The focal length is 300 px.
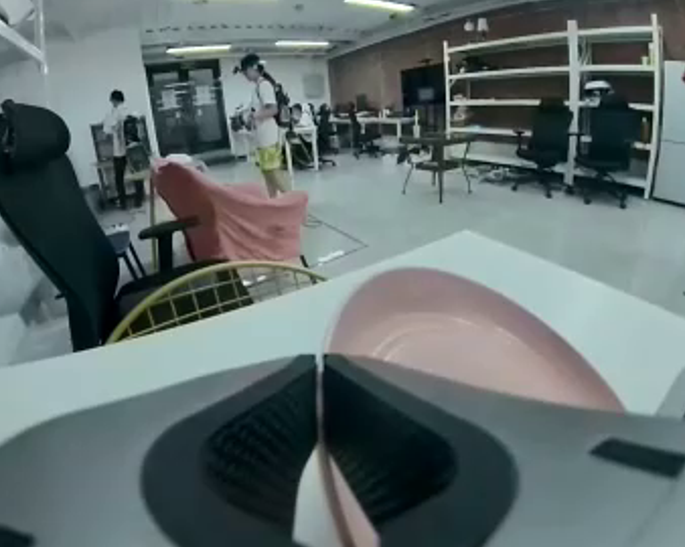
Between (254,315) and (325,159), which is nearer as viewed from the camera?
(254,315)

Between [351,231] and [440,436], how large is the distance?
8.421 feet

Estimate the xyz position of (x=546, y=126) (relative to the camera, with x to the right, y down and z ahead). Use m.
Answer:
(2.548, -1.683, 3.124)

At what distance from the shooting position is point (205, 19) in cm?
360.6

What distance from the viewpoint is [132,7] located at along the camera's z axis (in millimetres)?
2562

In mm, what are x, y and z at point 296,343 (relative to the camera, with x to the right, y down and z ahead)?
(-47, 74, 325)

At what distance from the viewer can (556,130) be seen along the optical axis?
305.7 cm

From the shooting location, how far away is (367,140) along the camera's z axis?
558.8 cm

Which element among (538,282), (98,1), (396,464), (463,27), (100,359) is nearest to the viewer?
(396,464)

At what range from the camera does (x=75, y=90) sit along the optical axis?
290.5 cm

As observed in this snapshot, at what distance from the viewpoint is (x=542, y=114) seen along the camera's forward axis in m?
3.120

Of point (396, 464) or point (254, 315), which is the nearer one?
point (396, 464)

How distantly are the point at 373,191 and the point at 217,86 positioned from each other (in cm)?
377.1

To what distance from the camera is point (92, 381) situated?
26.3 centimetres

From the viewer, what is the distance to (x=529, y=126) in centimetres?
378.2

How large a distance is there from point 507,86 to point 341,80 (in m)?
3.355

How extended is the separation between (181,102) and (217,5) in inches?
73.31

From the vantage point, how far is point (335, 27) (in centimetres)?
478.0

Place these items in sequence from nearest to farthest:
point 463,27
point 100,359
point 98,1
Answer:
point 100,359 → point 98,1 → point 463,27

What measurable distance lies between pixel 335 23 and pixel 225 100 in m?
2.653

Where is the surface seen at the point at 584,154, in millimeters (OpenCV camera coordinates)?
(2870, -1244, 2922)

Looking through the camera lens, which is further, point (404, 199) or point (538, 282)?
point (404, 199)

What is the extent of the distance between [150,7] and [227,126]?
2616 millimetres
